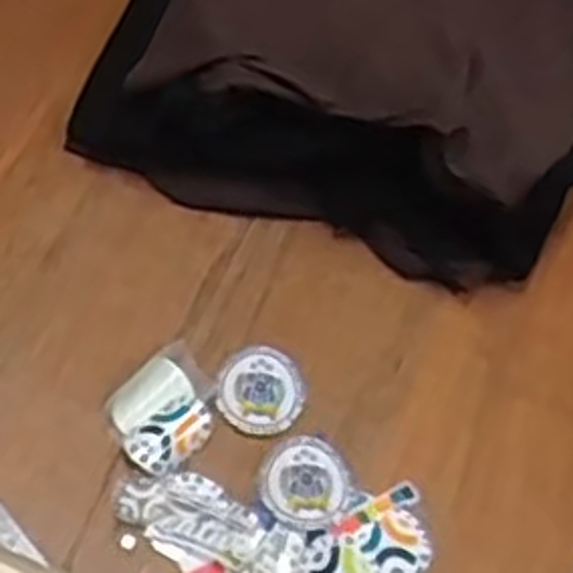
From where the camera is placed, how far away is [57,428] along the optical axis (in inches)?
30.96

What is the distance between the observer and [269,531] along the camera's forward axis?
30.29 inches

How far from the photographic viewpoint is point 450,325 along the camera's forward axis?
34.35 inches

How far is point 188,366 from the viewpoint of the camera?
82.8 cm

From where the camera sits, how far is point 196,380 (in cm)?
82.3

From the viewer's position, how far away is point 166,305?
85.1 centimetres

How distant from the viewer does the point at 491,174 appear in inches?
31.65

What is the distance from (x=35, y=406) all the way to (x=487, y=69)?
394 mm

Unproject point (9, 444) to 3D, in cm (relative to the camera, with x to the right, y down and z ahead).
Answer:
(-18.2, 10.3, 77.3)

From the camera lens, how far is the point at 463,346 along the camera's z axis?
0.868 metres

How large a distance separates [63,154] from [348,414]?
11.63 inches

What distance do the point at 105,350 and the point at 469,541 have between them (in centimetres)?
27.5

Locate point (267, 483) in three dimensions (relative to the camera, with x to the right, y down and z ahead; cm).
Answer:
(-1.3, 12.8, 79.0)

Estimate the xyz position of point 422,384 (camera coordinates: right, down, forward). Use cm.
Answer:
(9.5, 6.8, 84.4)

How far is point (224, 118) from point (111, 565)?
322 millimetres

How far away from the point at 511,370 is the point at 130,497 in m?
0.287

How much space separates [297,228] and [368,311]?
0.278 ft

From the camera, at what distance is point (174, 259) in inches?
34.22
